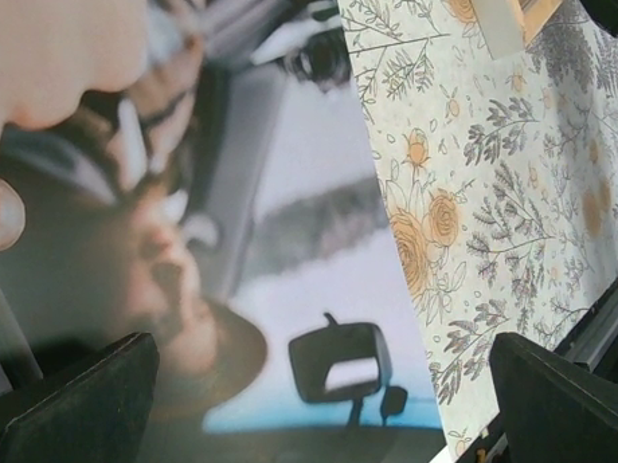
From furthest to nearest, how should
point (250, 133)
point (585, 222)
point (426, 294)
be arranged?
point (585, 222)
point (426, 294)
point (250, 133)

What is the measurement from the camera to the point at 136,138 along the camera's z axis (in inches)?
6.80

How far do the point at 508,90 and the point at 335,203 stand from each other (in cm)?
19.4

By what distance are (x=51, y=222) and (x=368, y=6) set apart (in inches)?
7.05

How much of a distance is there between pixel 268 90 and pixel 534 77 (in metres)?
0.254

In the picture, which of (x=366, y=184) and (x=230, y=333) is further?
(x=366, y=184)

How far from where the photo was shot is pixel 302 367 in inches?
8.10

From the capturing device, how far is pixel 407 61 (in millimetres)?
285

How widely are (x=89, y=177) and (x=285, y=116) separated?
8.0 centimetres

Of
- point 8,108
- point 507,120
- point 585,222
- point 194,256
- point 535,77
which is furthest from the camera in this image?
point 585,222

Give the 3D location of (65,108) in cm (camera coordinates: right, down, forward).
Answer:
(-6.5, -3.3, 15.9)

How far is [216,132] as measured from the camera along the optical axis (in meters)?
0.193

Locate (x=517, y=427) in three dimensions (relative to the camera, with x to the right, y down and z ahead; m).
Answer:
(0.047, 0.044, 0.125)

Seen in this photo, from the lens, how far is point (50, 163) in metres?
0.154

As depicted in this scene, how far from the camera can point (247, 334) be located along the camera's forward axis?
191mm

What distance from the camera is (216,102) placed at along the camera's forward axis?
194 millimetres

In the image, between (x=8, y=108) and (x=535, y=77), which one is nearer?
(x=8, y=108)

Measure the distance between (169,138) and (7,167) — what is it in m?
0.048

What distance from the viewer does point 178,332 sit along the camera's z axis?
0.173 meters

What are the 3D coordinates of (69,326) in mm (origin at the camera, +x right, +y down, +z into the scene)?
(-62, 25, 152)

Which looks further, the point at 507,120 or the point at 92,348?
the point at 507,120

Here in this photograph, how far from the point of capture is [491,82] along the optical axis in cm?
34.6

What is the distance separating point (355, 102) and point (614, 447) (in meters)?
0.183
